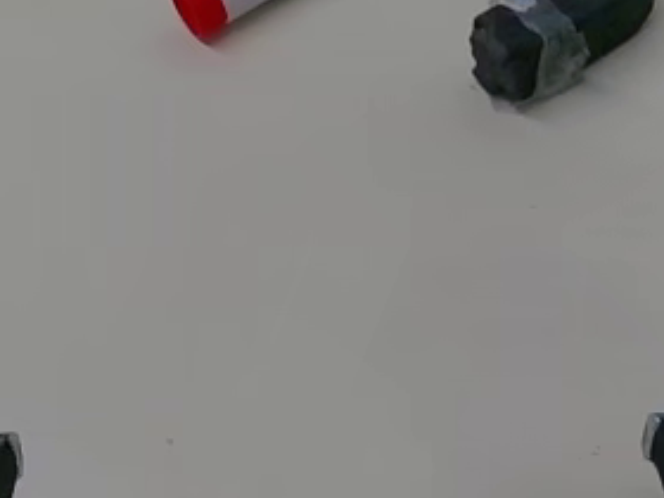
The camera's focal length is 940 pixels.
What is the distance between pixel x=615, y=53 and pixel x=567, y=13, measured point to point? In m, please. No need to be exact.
About 0.02 m.
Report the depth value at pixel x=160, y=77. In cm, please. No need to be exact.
Roughly 21 cm from the viewpoint.
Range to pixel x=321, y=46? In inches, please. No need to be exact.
Depth: 8 in.
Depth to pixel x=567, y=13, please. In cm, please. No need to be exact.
Its depth is about 19 cm.
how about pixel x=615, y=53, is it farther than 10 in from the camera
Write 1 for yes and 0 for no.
0
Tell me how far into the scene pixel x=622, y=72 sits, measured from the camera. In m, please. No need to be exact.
The depth is 0.20 m.
